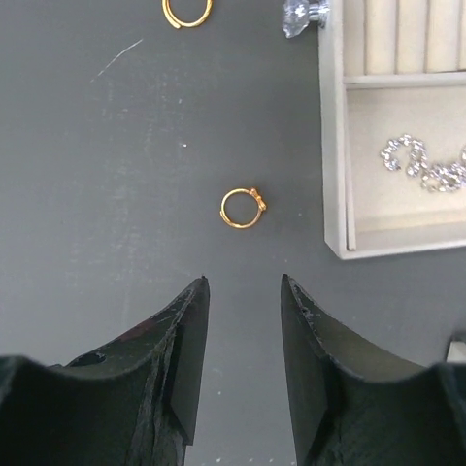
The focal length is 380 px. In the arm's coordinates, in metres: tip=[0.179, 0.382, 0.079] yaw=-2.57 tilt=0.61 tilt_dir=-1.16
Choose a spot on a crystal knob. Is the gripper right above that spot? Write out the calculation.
Crystal knob: at (294, 24)
Where the gripper would land: (232, 240)
Error right in the image: about 0.027 m
Error up in the image: about 0.105 m
Image right, in the arm's axes = (cos(yaw), sin(yaw)) = (cos(-2.57), sin(-2.57)) = (-0.841, -0.541)
Image up, in the arm's axes = (-sin(yaw), cos(yaw)) = (0.541, -0.841)
Move = error right * image right + error up * image up = 0.027 * (-0.841, -0.541) + 0.105 * (0.541, -0.841) = (0.034, -0.103) m
Target = tip + move = (0.179, 0.382) + (0.034, -0.103) = (0.213, 0.279) m
Distance to move = sqrt(0.034^2 + (-0.103)^2) = 0.108 m
Lined up (within 0.02 m)? 0.108 >= 0.02, so no
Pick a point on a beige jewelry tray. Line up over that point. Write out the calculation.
Beige jewelry tray: at (378, 211)
Where the gripper would land: (232, 240)
Error right in the image: about 0.080 m
Error up in the image: about 0.017 m
Image right, in the arm's axes = (cos(yaw), sin(yaw)) = (cos(-2.57), sin(-2.57)) = (-0.841, -0.541)
Image up, in the arm's axes = (-sin(yaw), cos(yaw)) = (0.541, -0.841)
Move = error right * image right + error up * image up = 0.080 * (-0.841, -0.541) + 0.017 * (0.541, -0.841) = (-0.058, -0.058) m
Target = tip + move = (0.179, 0.382) + (-0.058, -0.058) = (0.121, 0.324) m
Distance to move = sqrt((-0.058)^2 + (-0.058)^2) = 0.082 m
Lined up to begin with (within 0.02 m)? 0.082 >= 0.02, so no
